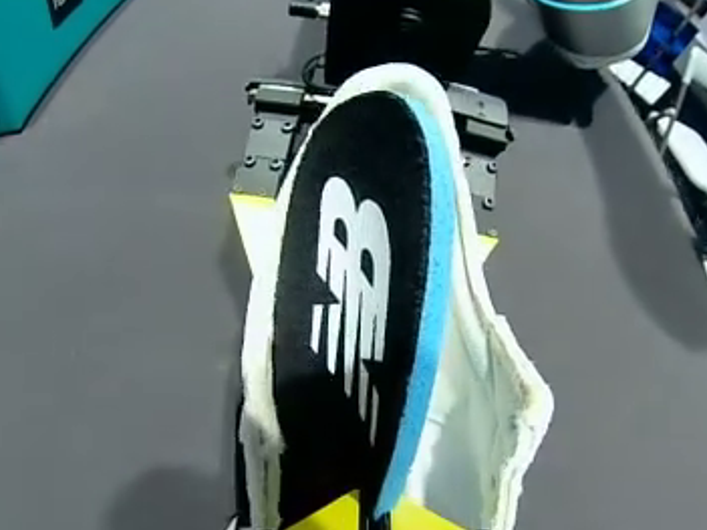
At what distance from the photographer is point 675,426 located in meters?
0.220

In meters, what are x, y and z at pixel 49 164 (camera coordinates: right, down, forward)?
(-0.210, -0.079, 0.235)

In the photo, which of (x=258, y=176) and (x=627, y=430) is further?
(x=627, y=430)

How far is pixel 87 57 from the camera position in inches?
11.70

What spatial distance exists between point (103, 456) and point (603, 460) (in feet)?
0.888

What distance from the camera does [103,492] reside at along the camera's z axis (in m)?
0.152

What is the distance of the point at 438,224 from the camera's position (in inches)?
3.51

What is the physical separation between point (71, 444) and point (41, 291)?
0.088m

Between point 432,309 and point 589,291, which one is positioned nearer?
point 432,309

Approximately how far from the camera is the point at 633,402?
223 millimetres

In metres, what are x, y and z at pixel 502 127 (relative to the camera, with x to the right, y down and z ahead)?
(0.071, -0.070, 0.195)

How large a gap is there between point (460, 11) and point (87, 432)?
24.8 cm

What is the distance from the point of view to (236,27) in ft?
1.118

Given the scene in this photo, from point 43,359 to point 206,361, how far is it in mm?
94

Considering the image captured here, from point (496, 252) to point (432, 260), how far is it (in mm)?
186

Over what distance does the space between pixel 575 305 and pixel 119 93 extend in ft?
1.191

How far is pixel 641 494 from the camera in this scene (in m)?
0.191

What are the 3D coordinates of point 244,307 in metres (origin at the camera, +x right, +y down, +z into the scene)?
(-0.055, 0.020, 0.211)

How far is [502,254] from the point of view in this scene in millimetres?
259

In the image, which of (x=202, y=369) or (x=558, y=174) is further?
(x=558, y=174)

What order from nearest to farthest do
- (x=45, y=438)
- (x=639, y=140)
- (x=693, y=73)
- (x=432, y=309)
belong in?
(x=432, y=309) < (x=45, y=438) < (x=639, y=140) < (x=693, y=73)

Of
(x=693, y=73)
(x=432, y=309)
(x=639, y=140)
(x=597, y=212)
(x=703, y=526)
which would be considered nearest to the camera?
(x=432, y=309)

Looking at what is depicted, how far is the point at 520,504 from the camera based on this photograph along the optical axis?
0.180 m
